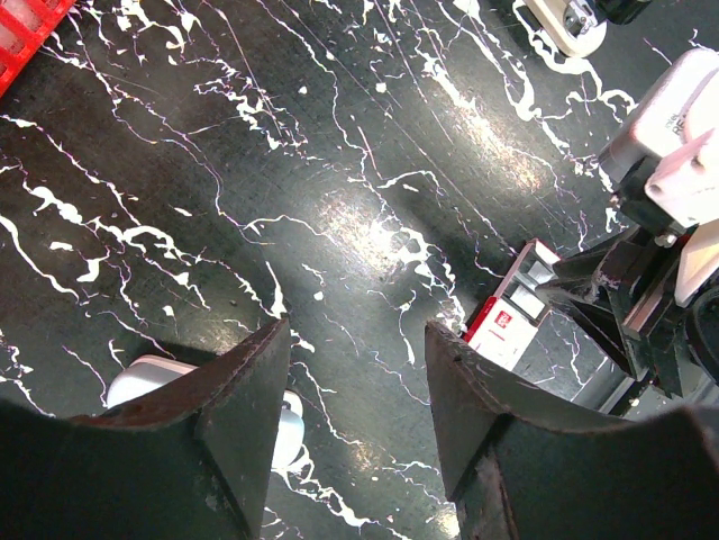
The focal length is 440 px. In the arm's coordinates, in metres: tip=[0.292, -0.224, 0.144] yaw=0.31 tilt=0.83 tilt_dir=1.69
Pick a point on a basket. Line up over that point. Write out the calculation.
Basket: at (28, 21)
Going straight down, the gripper lands at: (315, 292)
Offset right in the image ≈ -0.142 m
Offset up in the image ≈ 0.135 m
Image right, in the arm's axes = (cos(yaw), sin(yaw)) = (cos(0.31), sin(0.31)) = (0.952, 0.305)
Image up, in the arm's axes = (-sin(yaw), cos(yaw)) = (-0.305, 0.952)
Move = offset right × image right + offset up × image up = -0.142 × (0.952, 0.305) + 0.135 × (-0.305, 0.952) = (-0.176, 0.085) m
New position = tip + move = (0.292, -0.224) + (-0.176, 0.085) = (0.116, -0.139) m
Distance to move = √((-0.176)² + 0.085²) = 0.195 m
Already lined up (within 0.02 m)? 0.195 ≥ 0.02, so no
